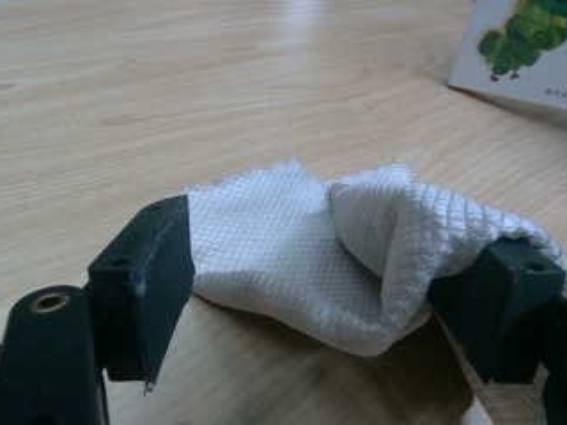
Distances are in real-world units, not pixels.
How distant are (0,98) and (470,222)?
0.807 ft

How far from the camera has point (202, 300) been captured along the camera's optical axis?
0.153 metres

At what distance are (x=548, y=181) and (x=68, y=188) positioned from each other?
0.291 m

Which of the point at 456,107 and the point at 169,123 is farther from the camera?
the point at 456,107

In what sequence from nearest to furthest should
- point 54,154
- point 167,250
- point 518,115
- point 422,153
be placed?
point 167,250 → point 54,154 → point 422,153 → point 518,115

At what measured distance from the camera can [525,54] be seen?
301mm

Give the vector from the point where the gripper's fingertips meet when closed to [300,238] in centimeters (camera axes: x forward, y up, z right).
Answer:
(6.1, -0.4, 0.2)

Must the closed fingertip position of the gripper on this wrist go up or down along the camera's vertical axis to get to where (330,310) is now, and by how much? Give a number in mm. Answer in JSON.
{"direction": "down", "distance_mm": 22}

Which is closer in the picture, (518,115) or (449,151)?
(449,151)

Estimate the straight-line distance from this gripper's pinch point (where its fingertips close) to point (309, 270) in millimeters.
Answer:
46

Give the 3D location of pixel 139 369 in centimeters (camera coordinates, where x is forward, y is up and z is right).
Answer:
(6.9, -2.8, -2.6)

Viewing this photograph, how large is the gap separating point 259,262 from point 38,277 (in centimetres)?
8.8

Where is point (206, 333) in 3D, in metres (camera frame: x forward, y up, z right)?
(0.145, -0.046, -0.029)

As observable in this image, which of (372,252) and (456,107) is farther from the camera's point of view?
(456,107)

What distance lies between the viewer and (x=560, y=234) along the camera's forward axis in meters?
0.226

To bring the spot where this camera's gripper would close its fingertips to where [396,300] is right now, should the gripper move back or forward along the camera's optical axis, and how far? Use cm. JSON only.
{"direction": "back", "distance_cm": 2.0}

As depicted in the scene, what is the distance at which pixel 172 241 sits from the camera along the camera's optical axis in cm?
8.3

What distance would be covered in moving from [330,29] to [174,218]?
1.109 feet

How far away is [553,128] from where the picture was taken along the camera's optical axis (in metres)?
0.316

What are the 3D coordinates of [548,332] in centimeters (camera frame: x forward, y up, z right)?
(6.9, -2.1, 4.7)

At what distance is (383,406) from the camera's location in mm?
141

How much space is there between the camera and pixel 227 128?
0.759 feet

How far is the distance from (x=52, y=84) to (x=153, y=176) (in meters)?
0.101

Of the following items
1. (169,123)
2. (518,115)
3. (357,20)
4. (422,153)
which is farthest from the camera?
(357,20)

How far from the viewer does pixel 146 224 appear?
0.264ft

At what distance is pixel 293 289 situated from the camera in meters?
0.131

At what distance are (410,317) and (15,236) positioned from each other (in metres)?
0.156
